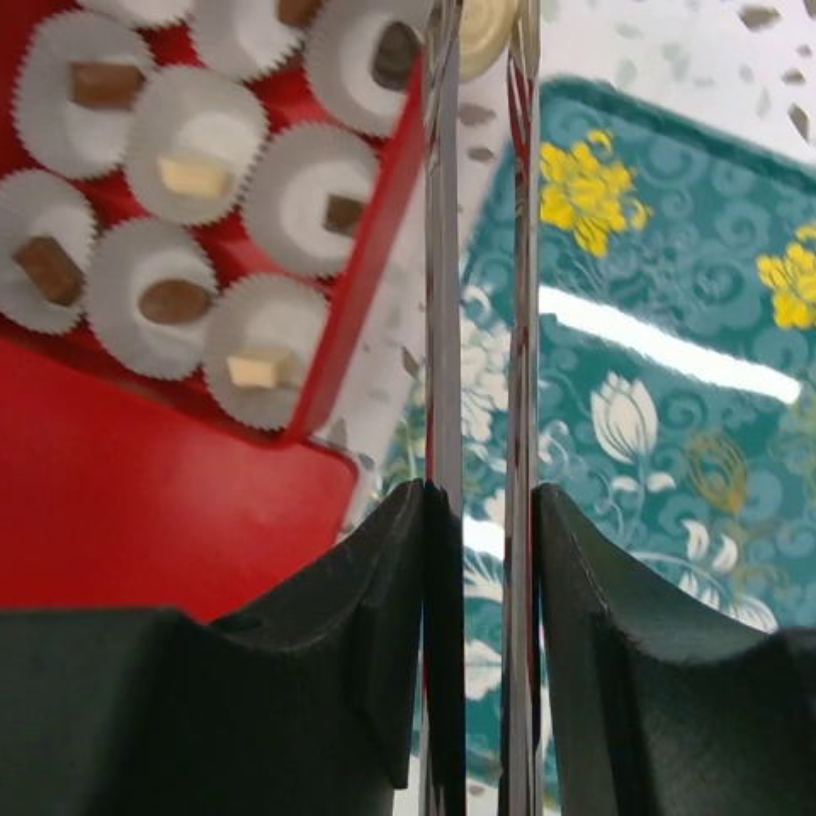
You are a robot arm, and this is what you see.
The breadth of the oval brown chocolate near [174, 301] is about 0.023m.
Tip to tip, the oval brown chocolate near [174, 301] measures about 0.038m.
